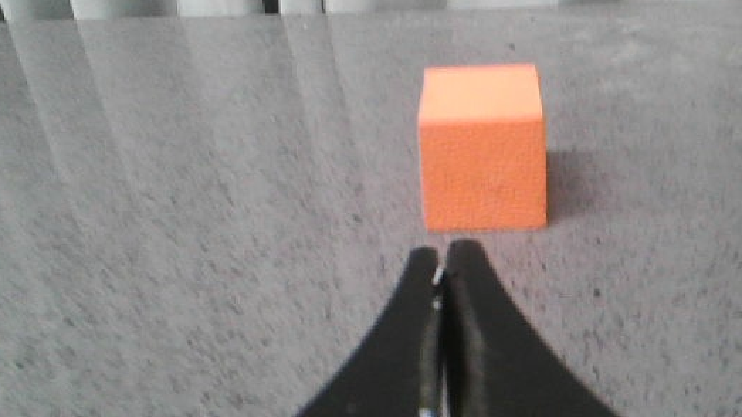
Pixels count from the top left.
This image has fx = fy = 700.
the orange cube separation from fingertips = 20.8 cm.
